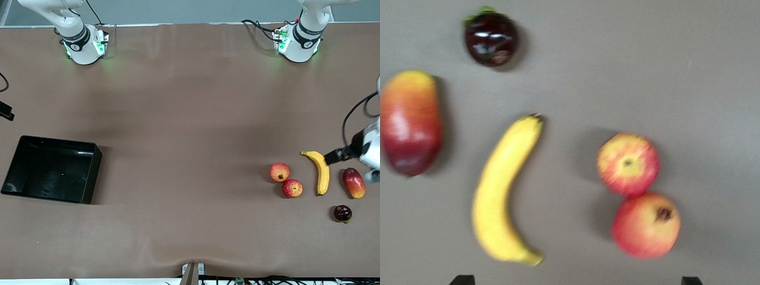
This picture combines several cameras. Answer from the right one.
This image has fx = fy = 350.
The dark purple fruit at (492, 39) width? 2.3 in
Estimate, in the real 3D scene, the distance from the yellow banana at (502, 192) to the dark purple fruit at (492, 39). 6.8 in
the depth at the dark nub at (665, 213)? 15.1 in
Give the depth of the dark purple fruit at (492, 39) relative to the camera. 14.7 in
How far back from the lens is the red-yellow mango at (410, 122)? 14.9 in
